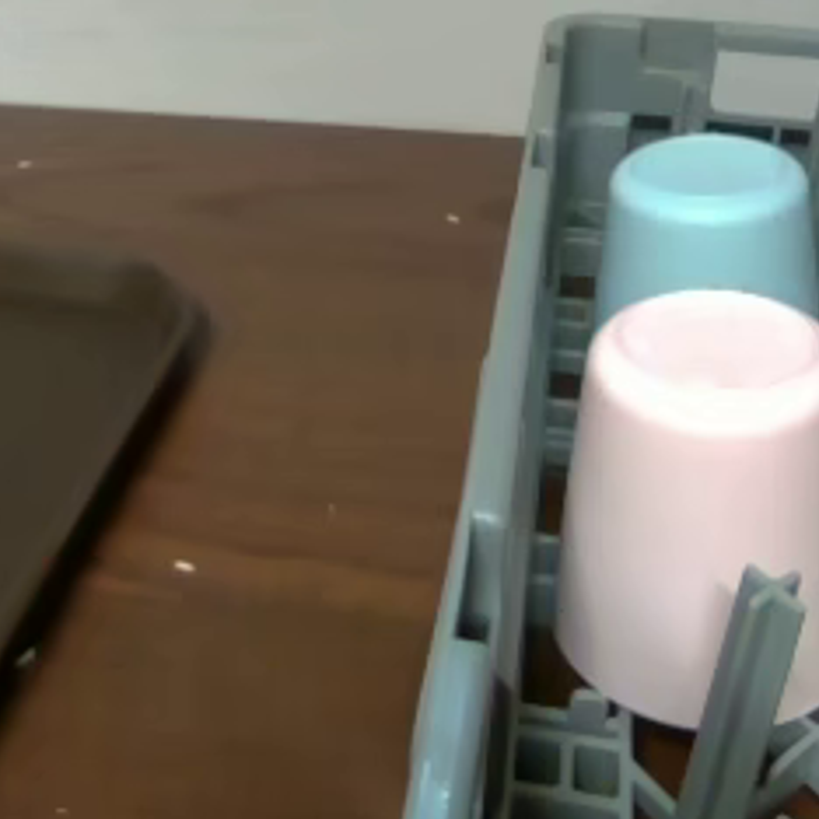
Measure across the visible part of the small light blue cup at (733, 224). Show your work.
True size ~ 5.5 cm
Edge pixels: (608, 233), (811, 220)
Size in pixels = sqrt((811 - 608)**2 + (233 - 220)**2) = 203 px
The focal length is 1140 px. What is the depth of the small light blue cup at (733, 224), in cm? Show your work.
Distance = focal length * true size / size in pixels = 1140 * 5.5 / 203 = 30.9 cm
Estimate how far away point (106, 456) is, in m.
0.367
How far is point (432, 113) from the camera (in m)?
0.619
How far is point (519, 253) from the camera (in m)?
0.299
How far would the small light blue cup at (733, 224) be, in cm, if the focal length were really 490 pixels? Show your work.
Distance = focal length * true size / size in pixels = 490 * 5.5 / 203 = 13.3 cm
